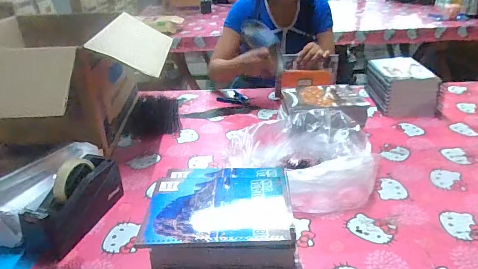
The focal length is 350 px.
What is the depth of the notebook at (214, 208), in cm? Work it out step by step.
Opposite edges: (147, 210), (291, 208)
Real span parallel to the image plane ≈ 21.1 cm
Span in pixels = √((291 − 147)² + (210 − 208)²) = 144 px
Depth = focal length × real span ÷ span in pixels = 350 × 21.1 ÷ 144 = 51.3 cm
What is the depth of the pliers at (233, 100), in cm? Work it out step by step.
Opposite edges: (216, 97), (248, 102)
Real span parallel to the image plane ≈ 11.3 cm
Span in pixels = √((248 − 216)² + (102 − 97)²) = 32 px
Depth = focal length × real span ÷ span in pixels = 350 × 11.3 ÷ 32 = 123.6 cm
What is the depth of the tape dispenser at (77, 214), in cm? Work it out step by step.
Opposite edges: (25, 249), (118, 167)
Real span parallel to the image plane ≈ 23.5 cm
Span in pixels = √((118 − 25)² + (249 − 167)²) = 124 px
Depth = focal length × real span ÷ span in pixels = 350 × 23.5 ÷ 124 = 66.3 cm
